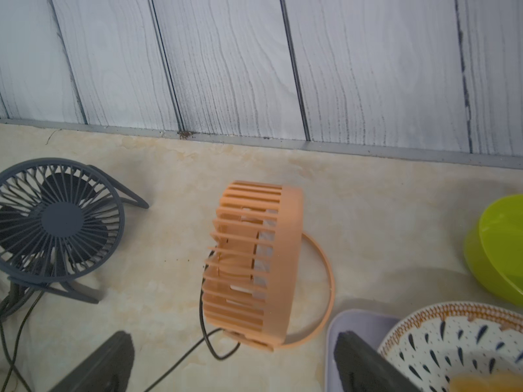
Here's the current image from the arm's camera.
gripper-closest of the patterned plate seen at (455, 338) and the lilac tray seen at (370, 324) - the lilac tray
